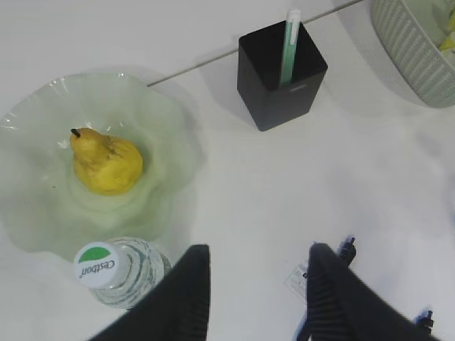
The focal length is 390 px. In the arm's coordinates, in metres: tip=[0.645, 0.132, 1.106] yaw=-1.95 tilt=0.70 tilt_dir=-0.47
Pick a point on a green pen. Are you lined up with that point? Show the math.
Green pen: pixel (294, 14)
Spot straight below the gripper: (234, 294)
Offset right in the picture ≈ 0.056 m
Offset up in the picture ≈ 0.286 m
Picture right, in the arm's axes = (cos(yaw), sin(yaw)) = (cos(-1.95), sin(-1.95)) = (-0.370, -0.929)
Picture up, in the arm's axes = (-sin(yaw), cos(yaw)) = (0.929, -0.370)
Move = offset right · picture right + offset up · picture up = 0.056 · (-0.370, -0.929) + 0.286 · (0.929, -0.370) = (0.245, -0.158) m
Goal = tip + move = (0.645, 0.132) + (0.245, -0.158) = (0.890, -0.026) m
Distance to move = √(0.245² + (-0.158)²) = 0.292 m
Lined up (within 0.02 m)? 0.292 ≥ 0.02, so no
